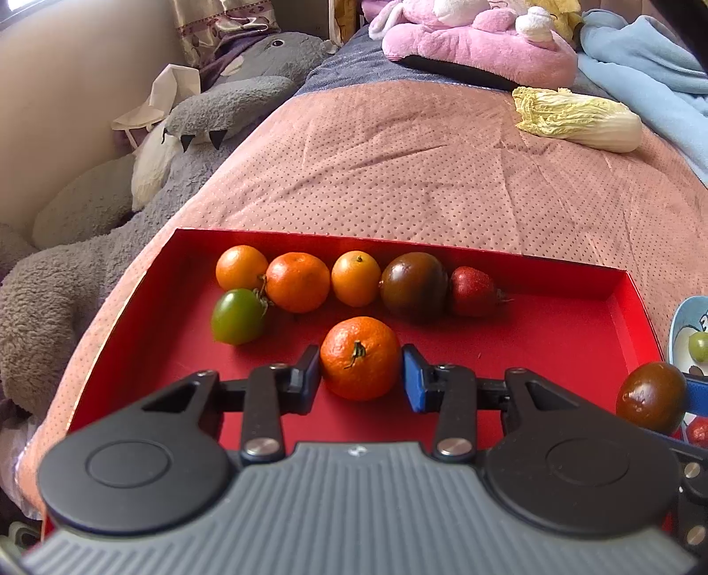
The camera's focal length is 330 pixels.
From where this photo was taken, how far away is the green tomato seen at (x=237, y=316)?
a) 11.5 in
b) 6.6 in
c) 2.1 in
d) 3.8 in
b

I'm trying to figure out how much farther back the pink dotted cover seen at (x=421, y=168) is than the red tray seen at (x=553, y=345). Any idea?
a) 6.7 in
b) 14.7 in
c) 4.6 in
d) 10.0 in
c

What is the Euclidean distance between the green tomato seen at (x=237, y=316) and the napa cabbage seen at (x=580, y=117)?
a) 34.5 in
b) 17.9 in
b

What distance separates the dark brown-green tomato seen at (x=414, y=285) from the red strawberry-like fruit seen at (x=471, y=292)?
a) 0.8 in
b) 1.4 in
c) 2.7 in
d) 0.4 in
b

need distance the grey plush toy seen at (x=248, y=84) to the pink plush toy seen at (x=482, y=49)
a) 41.4 in
b) 23.1 in
c) 12.9 in
b

What distance separates the pink plush toy seen at (x=482, y=49) from the camera?
a) 3.7 in
b) 15.9 in
c) 7.7 in
b

The pink dotted cover seen at (x=421, y=168) from the red tray seen at (x=553, y=345), distance?
a) 19.9 in
b) 12.4 in
c) 31.8 in
d) 7.8 in
d

closer to camera: the napa cabbage seen at (x=580, y=117) or the red strawberry-like fruit seen at (x=471, y=292)?
a) the napa cabbage
b) the red strawberry-like fruit
b

